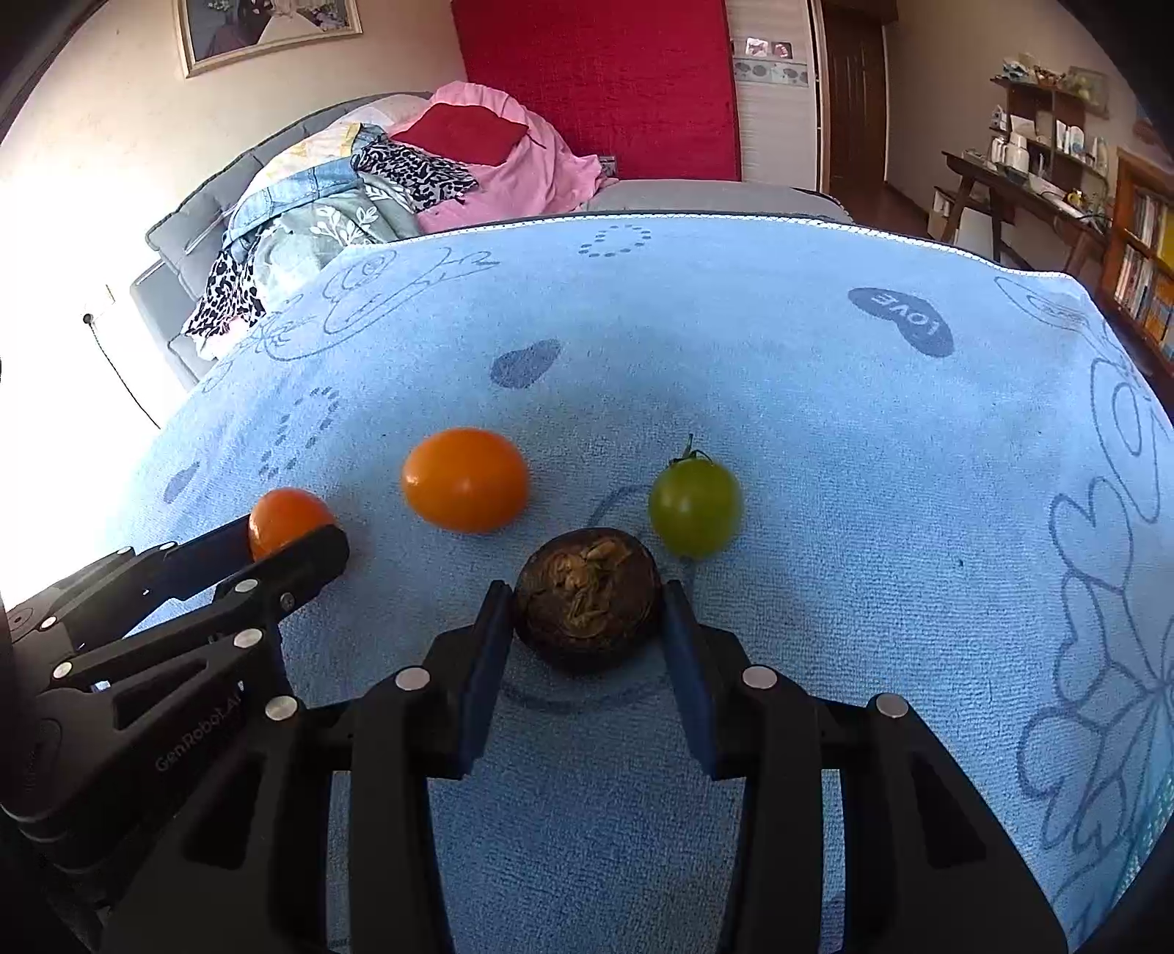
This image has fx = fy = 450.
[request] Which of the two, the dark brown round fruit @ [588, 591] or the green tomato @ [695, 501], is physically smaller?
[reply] green tomato
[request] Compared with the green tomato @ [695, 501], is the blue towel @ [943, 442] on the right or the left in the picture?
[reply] right
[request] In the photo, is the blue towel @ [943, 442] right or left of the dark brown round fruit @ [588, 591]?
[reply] right
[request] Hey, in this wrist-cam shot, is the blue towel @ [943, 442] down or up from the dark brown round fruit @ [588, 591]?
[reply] up
